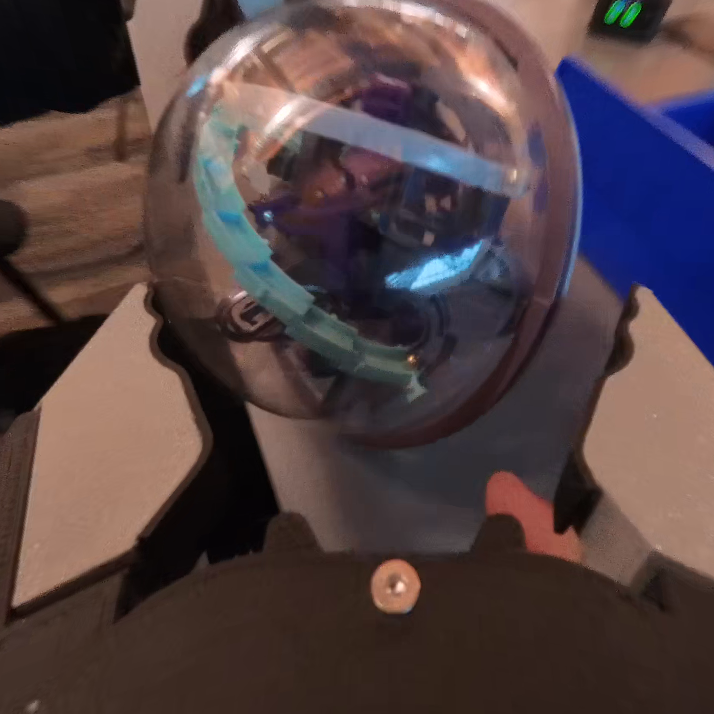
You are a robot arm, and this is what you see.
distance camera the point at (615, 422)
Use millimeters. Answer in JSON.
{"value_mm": 74}
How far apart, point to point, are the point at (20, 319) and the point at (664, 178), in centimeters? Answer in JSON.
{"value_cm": 142.7}
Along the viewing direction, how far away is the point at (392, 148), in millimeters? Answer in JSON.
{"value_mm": 91}
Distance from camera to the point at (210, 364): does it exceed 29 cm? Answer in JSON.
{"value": false}
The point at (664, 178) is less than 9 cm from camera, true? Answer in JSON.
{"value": false}
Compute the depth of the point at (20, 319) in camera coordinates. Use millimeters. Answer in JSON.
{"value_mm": 1172}
